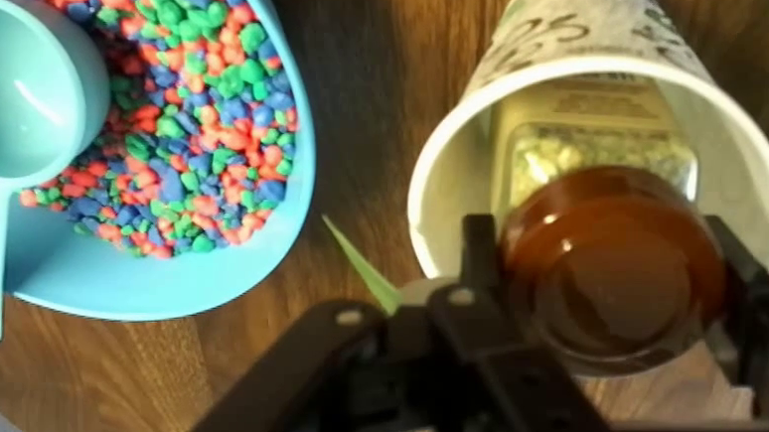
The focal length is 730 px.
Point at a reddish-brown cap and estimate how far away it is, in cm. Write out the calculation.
Location: (609, 264)
Endpoints: (543, 186), (677, 356)
Span in pixels = √((677 - 543)² + (356 - 186)²) = 216 px
Real span ≈ 4.3 cm
Depth = focal length · real span / span in pixels = 730 · 4.3 / 216 = 14.5 cm
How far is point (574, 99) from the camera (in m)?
0.168
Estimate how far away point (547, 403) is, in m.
0.091
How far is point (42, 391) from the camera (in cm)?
42.0
